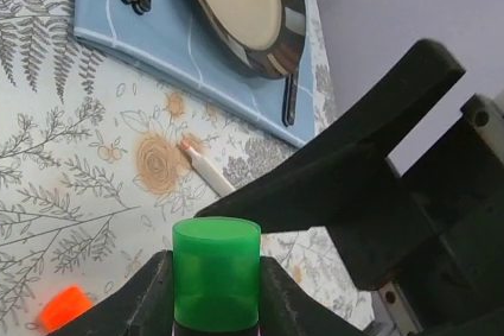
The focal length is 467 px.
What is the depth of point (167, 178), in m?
0.342
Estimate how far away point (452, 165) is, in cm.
19.2
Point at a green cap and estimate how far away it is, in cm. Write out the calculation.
Location: (218, 276)
Endpoints: (216, 217), (216, 331)
Size in the image = 331 − 217 = 114 px
True size ≈ 3.4 cm
Distance from the camera = focal length × true size / size in the image = 467 × 3.4 / 114 = 13.9 cm
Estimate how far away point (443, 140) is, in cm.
19.6
